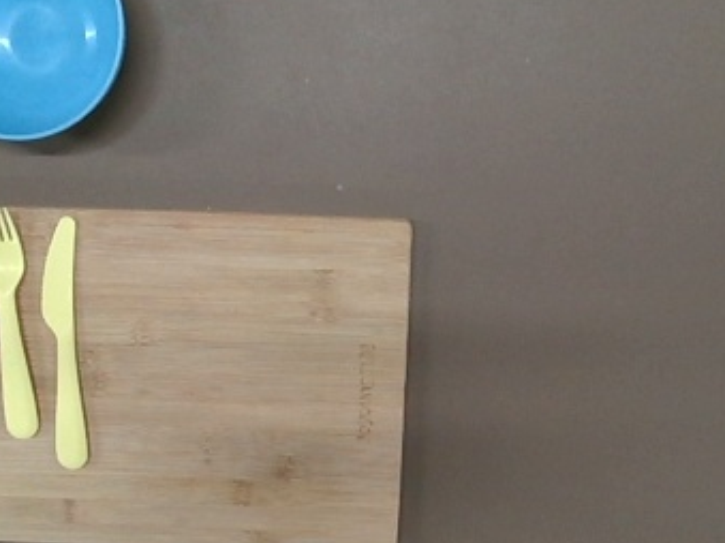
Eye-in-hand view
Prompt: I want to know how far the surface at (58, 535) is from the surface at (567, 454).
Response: The vector from the surface at (58, 535) to the surface at (567, 454) has a length of 36.3cm.

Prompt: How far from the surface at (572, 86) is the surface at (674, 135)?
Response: distance from the surface at (674, 135) to the surface at (572, 86) is roughly 7.6cm

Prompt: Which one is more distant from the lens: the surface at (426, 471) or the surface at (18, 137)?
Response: Measured from the camera, the farther of the surface at (426, 471) and the surface at (18, 137) is the surface at (426, 471).

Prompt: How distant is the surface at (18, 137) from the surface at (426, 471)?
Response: The segment joining the surface at (426, 471) and the surface at (18, 137) has a length of 34.9cm.

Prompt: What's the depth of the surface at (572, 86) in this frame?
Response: Seen from the camera, the surface at (572, 86) lies at a depth of 55.1cm.

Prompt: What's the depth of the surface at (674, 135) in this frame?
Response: Relative to the camera, the surface at (674, 135) sits at a depth of 55.6cm.

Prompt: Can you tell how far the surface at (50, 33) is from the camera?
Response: The range from the camera to the surface at (50, 33) is 53.0cm.

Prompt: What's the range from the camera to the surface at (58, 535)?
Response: The image puts the surface at (58, 535) at a depth of 57.3cm.

